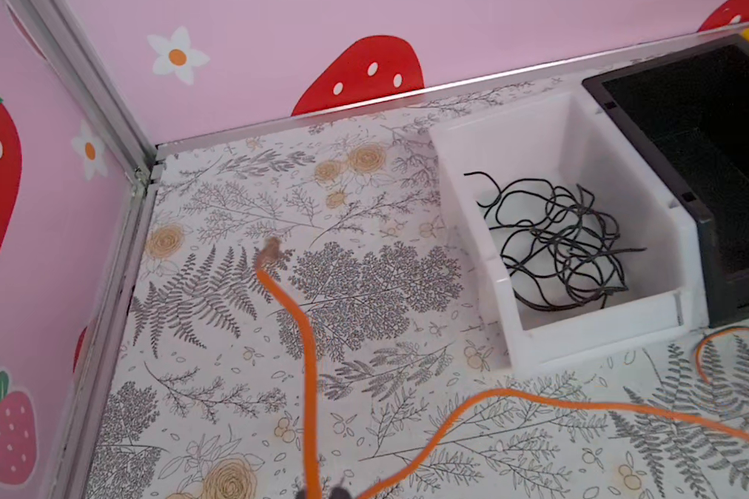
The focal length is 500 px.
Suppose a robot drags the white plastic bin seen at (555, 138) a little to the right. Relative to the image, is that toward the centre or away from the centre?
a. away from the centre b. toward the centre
a
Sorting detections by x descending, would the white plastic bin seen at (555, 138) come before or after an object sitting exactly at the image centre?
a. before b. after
a
